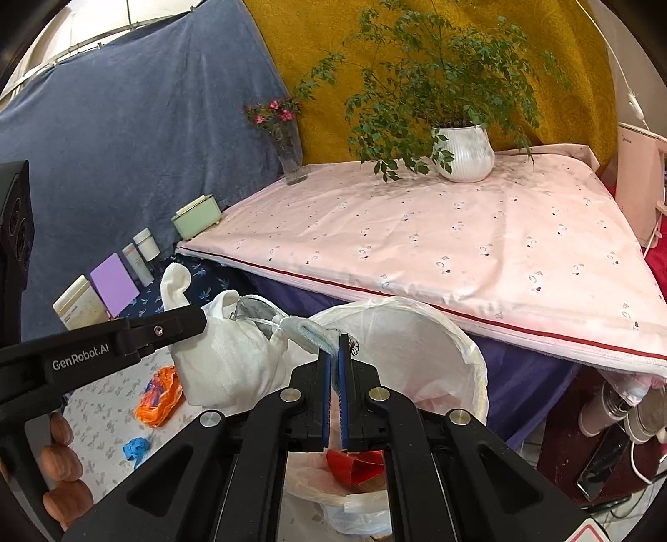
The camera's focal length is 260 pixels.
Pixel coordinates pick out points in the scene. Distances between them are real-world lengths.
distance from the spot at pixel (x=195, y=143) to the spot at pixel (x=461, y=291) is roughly 44.7 inches
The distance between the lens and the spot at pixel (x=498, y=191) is 17.5 inches.
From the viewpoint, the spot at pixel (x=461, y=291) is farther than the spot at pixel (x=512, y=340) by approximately 1.8 inches.
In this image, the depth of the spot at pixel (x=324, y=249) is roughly 16.5 inches.
